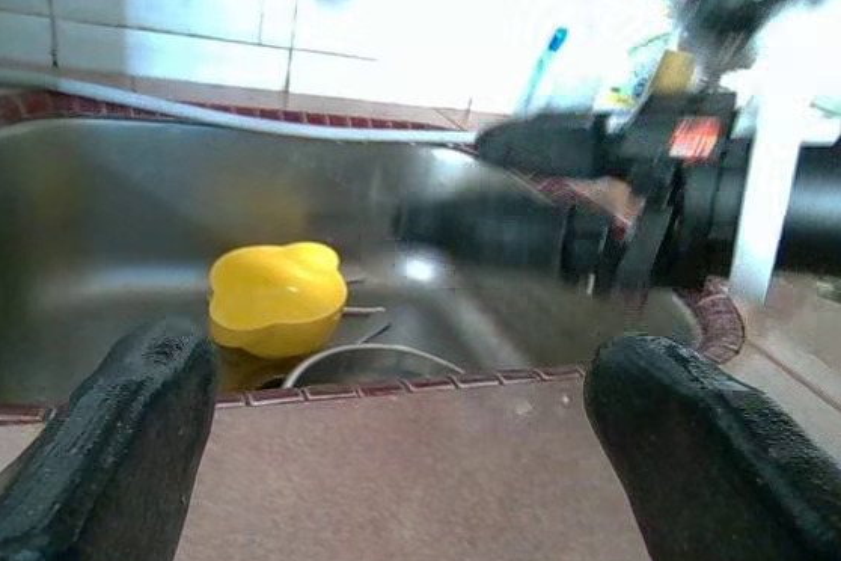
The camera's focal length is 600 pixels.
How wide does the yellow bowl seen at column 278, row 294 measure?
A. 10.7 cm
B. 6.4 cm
A
